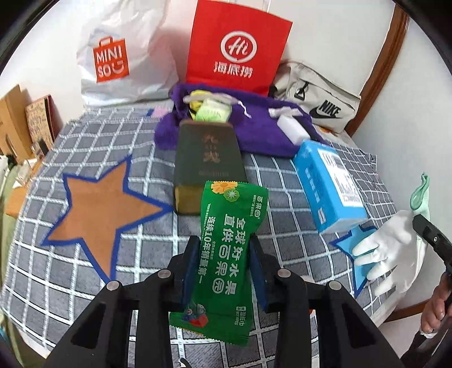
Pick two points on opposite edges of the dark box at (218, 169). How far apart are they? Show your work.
Real size ≈ 7.6 cm
Endpoints: (174, 165), (245, 172)
Apparent size = √((245 − 174)² + (172 − 165)²) = 71 px
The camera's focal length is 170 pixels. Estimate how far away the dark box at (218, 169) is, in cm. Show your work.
Distance from the camera = focal length × real size ÷ apparent size = 170 × 7.6 ÷ 71 = 18.2 cm
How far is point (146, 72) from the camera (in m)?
0.266
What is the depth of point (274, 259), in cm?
9.1
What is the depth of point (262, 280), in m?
0.077
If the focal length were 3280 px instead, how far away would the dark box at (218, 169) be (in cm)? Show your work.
Distance from the camera = focal length × real size ÷ apparent size = 3280 × 7.6 ÷ 71 = 351.1 cm
